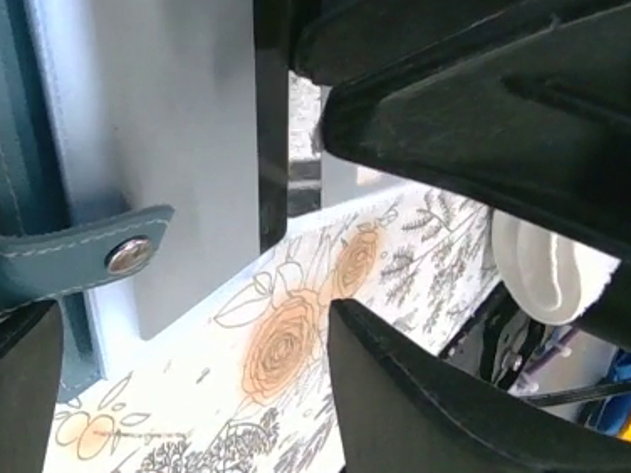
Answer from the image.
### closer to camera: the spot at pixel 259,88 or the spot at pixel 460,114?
the spot at pixel 460,114

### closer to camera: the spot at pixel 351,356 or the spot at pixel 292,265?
the spot at pixel 351,356

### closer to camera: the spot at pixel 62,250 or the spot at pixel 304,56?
the spot at pixel 62,250

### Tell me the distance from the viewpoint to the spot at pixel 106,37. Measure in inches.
4.8 inches

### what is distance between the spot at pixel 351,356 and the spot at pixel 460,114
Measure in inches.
2.0 inches

